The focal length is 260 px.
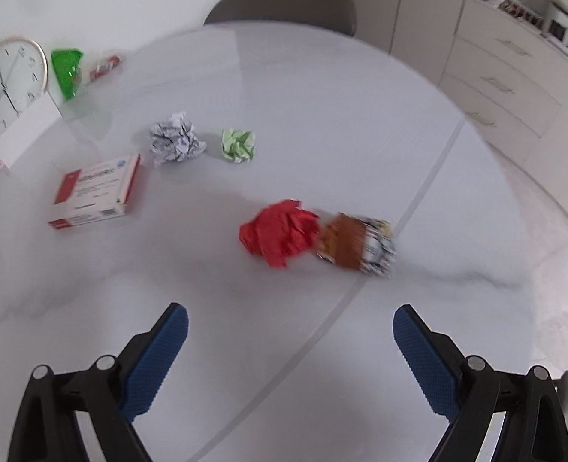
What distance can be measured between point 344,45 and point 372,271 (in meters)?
0.496

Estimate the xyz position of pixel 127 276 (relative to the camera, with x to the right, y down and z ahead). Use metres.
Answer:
(-0.142, 0.040, 0.207)

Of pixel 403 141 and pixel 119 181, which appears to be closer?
pixel 119 181

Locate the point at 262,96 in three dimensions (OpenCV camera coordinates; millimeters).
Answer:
(-31, -190, 339)

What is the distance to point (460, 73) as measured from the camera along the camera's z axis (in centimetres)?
117.8

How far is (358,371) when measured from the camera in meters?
0.161

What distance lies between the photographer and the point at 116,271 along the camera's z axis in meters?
0.210

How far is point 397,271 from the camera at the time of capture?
198 mm

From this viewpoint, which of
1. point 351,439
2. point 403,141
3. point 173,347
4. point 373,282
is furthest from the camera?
point 403,141

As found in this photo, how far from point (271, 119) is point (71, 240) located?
28.3 centimetres

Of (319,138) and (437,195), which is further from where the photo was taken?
(319,138)

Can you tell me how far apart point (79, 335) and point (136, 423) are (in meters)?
0.099

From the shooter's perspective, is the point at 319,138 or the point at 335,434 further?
the point at 319,138

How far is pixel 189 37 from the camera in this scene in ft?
1.835

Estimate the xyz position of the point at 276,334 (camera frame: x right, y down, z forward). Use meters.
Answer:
(-0.006, 0.073, 0.179)

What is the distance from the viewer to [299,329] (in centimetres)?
18.0

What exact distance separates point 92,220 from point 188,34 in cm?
65.5

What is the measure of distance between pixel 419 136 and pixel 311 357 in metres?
0.281

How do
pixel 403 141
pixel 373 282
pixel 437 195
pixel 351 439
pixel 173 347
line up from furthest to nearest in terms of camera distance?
pixel 403 141 → pixel 437 195 → pixel 373 282 → pixel 351 439 → pixel 173 347

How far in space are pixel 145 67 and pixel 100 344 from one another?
0.588 m

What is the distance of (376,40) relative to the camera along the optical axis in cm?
141.7

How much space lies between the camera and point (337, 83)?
353 millimetres

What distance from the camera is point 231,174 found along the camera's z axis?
261mm
